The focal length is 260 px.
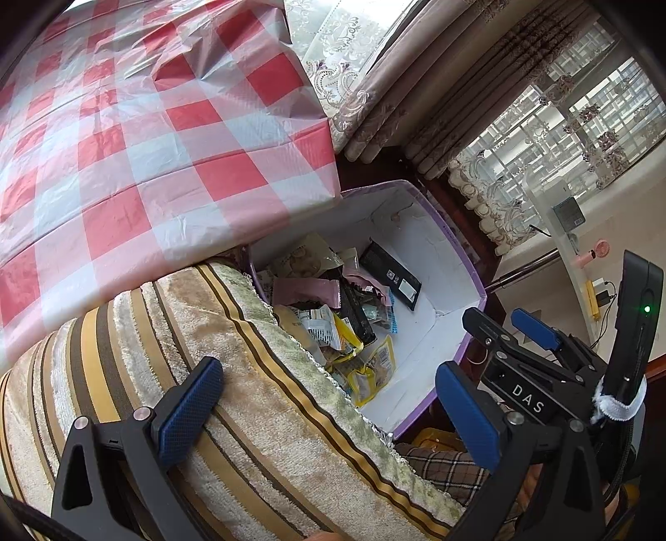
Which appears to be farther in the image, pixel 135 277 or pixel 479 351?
pixel 479 351

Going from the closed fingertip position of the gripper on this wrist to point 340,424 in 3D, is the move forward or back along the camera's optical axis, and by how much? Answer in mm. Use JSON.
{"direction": "back", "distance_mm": 20}

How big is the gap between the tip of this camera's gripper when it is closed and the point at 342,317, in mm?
193

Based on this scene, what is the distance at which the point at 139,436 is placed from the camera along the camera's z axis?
49 millimetres

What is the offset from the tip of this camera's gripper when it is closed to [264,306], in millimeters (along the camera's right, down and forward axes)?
(-42, -22, 35)

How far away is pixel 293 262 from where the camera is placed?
32.4 centimetres

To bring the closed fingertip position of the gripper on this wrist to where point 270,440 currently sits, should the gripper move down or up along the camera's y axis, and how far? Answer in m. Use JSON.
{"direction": "down", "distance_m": 0.025}

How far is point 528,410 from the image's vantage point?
0.088 m

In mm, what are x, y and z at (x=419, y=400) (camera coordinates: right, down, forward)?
(103, 127, 258)

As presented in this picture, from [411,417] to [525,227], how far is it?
1.652m

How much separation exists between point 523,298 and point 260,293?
1.645 meters

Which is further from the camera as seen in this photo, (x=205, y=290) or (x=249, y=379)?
(x=205, y=290)

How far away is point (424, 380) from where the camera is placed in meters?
0.297

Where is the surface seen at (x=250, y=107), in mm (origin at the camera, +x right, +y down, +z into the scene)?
(-93, -214, 241)

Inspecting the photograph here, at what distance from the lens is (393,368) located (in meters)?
0.363

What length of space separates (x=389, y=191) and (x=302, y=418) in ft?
1.205

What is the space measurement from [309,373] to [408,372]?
271mm

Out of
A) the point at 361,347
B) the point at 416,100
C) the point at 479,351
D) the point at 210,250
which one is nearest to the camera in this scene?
the point at 210,250

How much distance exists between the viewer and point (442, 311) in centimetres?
44.9

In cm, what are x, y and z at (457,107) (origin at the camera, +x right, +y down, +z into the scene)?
(73.2, -102.6, 105.1)

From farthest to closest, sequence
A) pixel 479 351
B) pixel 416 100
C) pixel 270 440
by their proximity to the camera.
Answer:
pixel 479 351
pixel 416 100
pixel 270 440

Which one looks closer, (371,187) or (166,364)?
(166,364)

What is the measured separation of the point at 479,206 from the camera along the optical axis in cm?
145.2

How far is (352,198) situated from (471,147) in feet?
5.041

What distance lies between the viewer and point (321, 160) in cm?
25.1

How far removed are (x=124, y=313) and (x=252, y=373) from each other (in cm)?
7.5

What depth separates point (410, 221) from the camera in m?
0.422
